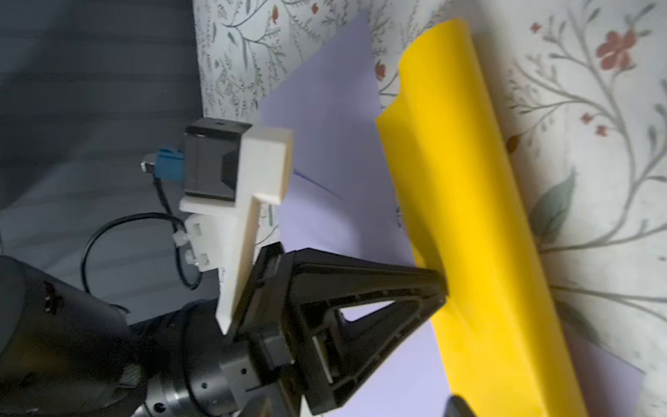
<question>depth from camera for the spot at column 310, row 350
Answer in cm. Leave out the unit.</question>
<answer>19.4</answer>
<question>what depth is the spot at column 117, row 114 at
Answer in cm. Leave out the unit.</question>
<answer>66.3</answer>
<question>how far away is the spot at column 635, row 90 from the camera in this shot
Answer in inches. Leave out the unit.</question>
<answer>4.9</answer>
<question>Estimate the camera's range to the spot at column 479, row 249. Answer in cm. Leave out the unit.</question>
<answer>16.5</answer>
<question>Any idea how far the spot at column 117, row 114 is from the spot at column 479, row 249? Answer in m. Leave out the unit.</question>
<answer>0.660</answer>
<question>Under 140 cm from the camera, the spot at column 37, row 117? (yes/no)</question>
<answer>yes</answer>
